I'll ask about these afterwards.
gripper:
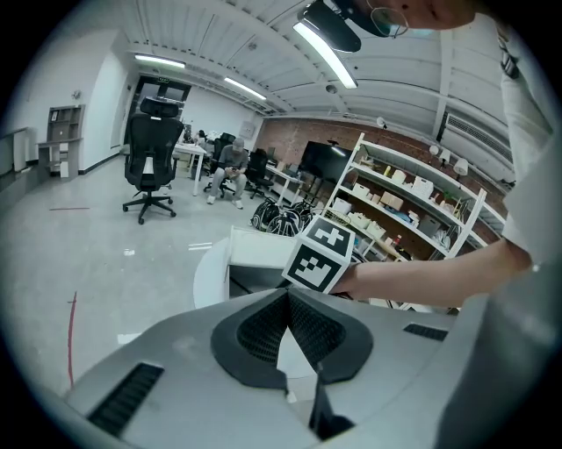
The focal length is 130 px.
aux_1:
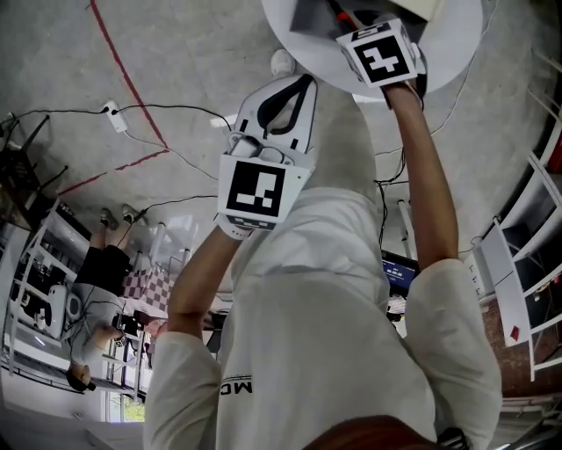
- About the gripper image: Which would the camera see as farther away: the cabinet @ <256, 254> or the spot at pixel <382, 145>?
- The spot at pixel <382, 145>
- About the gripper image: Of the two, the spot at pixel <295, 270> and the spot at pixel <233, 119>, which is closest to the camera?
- The spot at pixel <295, 270>
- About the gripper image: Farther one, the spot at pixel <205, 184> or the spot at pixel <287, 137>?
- The spot at pixel <287, 137>
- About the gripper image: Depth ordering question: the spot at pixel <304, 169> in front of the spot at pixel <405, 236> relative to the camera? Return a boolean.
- False
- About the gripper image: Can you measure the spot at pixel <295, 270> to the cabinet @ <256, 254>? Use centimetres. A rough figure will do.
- Around 17 centimeters
